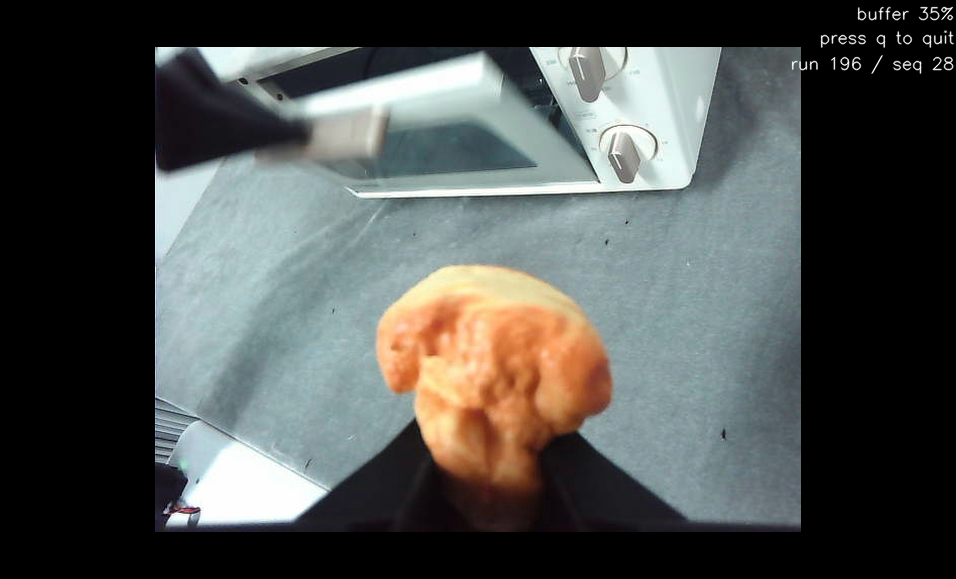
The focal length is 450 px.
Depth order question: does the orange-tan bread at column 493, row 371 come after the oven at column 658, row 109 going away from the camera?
No
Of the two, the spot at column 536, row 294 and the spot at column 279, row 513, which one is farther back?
The spot at column 279, row 513
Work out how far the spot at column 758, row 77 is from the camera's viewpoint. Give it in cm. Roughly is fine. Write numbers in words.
Thirty-seven centimetres
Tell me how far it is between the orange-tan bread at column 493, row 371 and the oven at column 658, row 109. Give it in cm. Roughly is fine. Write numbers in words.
Twenty-four centimetres
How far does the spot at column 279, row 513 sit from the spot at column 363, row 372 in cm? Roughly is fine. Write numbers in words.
Fourteen centimetres
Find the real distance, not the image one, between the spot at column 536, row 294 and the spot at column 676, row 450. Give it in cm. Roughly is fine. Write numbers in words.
Twenty-four centimetres
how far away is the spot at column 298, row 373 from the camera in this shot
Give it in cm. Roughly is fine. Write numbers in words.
Forty-nine centimetres
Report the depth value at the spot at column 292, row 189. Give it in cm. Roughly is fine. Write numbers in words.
Sixty-seven centimetres
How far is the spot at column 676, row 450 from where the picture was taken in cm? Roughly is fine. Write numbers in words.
Twenty-eight centimetres
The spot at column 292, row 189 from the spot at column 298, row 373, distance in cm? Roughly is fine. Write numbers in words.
Thirty-one centimetres
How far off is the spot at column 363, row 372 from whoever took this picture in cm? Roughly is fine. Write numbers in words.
Forty-four centimetres
